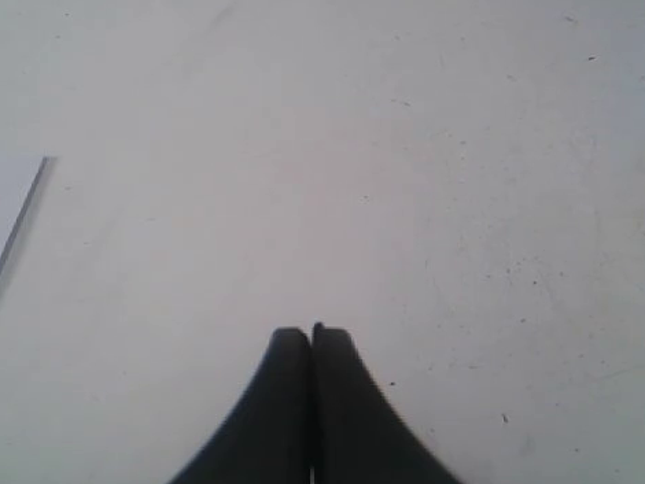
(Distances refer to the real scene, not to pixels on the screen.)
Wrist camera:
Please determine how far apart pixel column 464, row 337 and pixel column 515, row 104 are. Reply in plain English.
Estimated: 6 in.
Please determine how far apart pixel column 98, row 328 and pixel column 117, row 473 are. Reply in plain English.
Estimated: 2 in.
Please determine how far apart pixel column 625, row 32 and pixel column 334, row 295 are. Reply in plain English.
Estimated: 10 in.
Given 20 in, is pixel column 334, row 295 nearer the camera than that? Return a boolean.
true
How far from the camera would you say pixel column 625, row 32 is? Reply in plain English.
It's roughly 16 in from the lens.
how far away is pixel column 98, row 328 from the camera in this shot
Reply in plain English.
10 in from the camera.
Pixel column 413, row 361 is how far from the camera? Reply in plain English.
Around 10 in.
